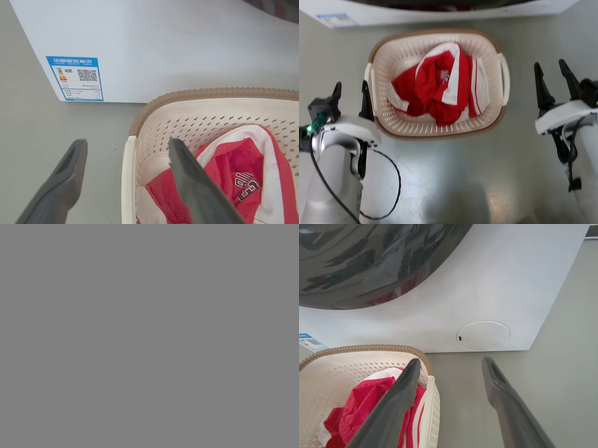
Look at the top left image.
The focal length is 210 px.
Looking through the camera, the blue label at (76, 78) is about 28.9 cm away.
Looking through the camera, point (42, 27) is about 21.1 cm away.
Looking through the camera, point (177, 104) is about 24.7 cm away.
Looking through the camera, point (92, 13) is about 20.0 cm away.
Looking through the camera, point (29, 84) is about 37.6 cm away.
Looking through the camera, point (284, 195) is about 25.2 cm away.
